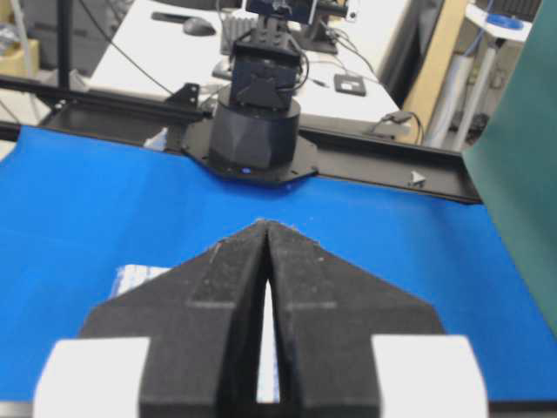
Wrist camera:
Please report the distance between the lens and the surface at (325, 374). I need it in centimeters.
Around 7.9cm.
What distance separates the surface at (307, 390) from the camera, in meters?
Somewhere near 0.076m.
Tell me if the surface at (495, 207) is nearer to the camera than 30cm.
no
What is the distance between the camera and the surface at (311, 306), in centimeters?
9.0cm, roughly.
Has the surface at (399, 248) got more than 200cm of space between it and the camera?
no
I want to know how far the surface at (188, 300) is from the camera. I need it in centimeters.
I'd estimate 9.4cm.
